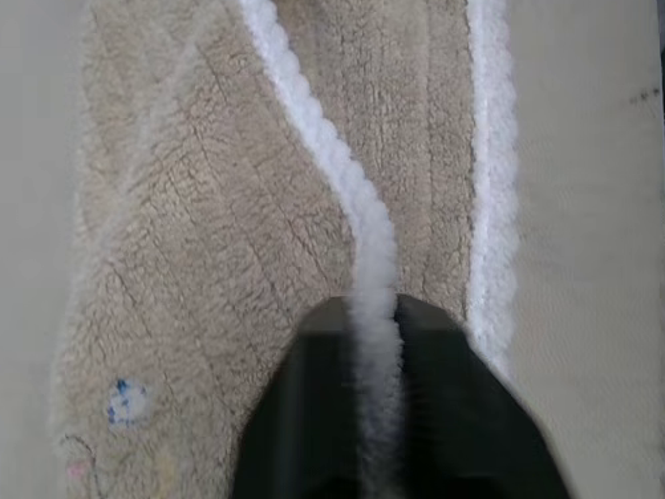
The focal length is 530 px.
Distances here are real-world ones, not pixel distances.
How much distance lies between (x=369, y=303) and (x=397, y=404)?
0.069ft

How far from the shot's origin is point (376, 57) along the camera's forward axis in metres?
0.116

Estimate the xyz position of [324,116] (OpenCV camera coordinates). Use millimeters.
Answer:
(-2, -28, 112)

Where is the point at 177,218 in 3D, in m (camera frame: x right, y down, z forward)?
(-0.031, -0.006, 0.106)

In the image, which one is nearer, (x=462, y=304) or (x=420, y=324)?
(x=420, y=324)

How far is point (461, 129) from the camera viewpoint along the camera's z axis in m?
0.114

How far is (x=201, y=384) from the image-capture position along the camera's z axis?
0.093 metres

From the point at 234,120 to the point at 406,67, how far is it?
0.129ft

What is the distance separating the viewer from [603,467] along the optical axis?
10.2 cm

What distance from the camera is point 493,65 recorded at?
122 mm

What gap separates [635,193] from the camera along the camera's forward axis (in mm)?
116

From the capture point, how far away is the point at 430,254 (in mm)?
105

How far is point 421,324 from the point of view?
3.15 inches

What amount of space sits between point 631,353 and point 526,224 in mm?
34

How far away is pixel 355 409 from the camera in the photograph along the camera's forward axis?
0.065 metres

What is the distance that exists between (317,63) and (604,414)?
0.095 metres

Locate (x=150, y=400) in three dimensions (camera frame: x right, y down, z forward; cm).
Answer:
(-3.3, 2.7, 9.3)

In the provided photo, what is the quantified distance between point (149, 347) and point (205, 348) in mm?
11

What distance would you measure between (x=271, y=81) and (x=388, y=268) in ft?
0.157

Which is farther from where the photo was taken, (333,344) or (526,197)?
(526,197)

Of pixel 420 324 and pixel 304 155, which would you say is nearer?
pixel 420 324
